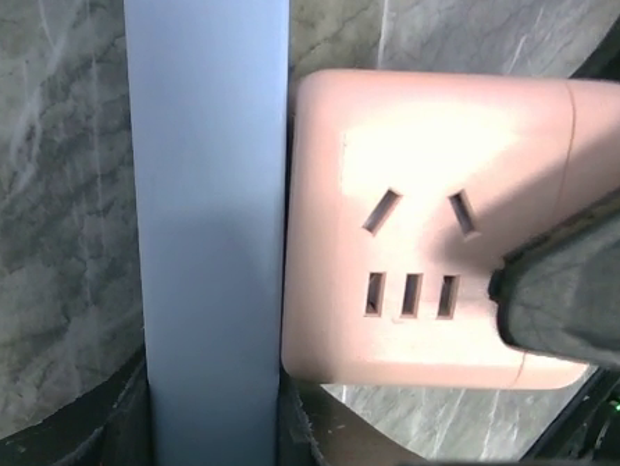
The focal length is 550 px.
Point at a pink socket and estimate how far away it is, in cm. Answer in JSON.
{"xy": [453, 228], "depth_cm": 9.0}
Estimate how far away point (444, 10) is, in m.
0.180
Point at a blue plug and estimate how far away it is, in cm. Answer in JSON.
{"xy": [206, 228], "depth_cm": 9.6}
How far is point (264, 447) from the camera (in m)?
0.078
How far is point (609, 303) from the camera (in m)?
0.074
